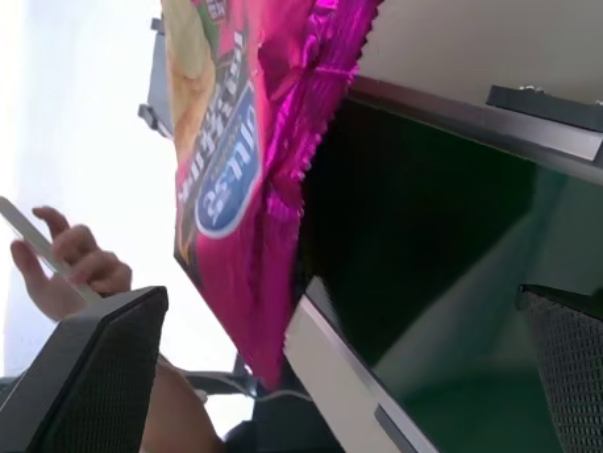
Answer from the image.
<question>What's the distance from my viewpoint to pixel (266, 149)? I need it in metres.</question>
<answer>0.137 m</answer>
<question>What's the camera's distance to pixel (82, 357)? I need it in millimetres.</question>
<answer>67 mm</answer>
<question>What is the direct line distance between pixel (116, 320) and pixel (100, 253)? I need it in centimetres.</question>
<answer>44.5 cm</answer>
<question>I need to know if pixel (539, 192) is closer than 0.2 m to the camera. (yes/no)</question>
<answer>yes</answer>
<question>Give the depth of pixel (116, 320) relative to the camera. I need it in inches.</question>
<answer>3.0 in</answer>
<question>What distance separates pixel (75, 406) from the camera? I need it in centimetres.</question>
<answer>6.2 cm</answer>
